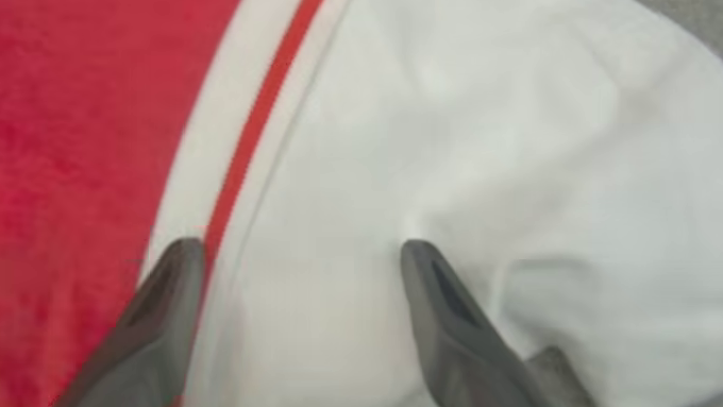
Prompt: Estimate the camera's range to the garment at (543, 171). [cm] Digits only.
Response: 10.1

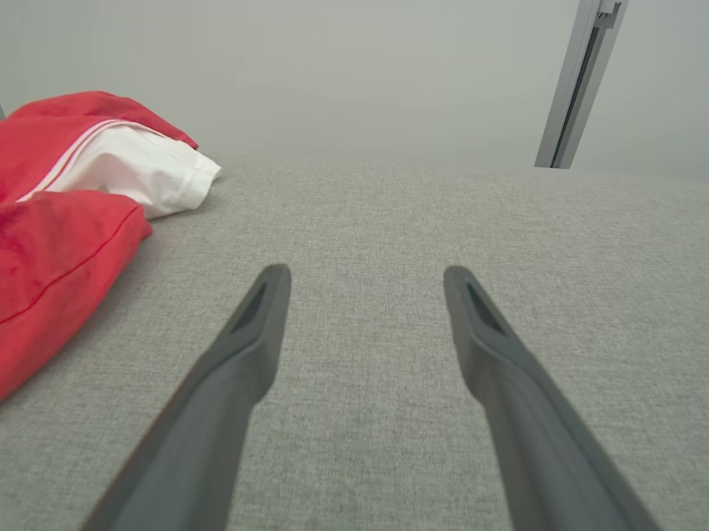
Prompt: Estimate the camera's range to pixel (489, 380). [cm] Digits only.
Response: 7.4

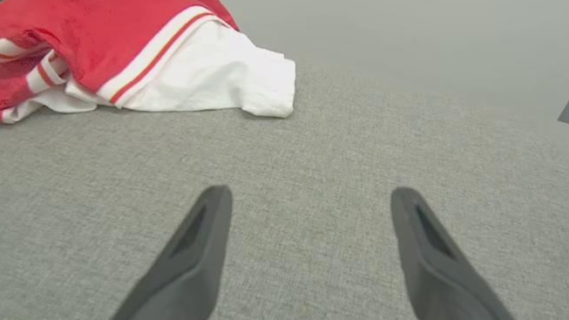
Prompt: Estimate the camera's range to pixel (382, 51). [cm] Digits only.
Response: 69.4

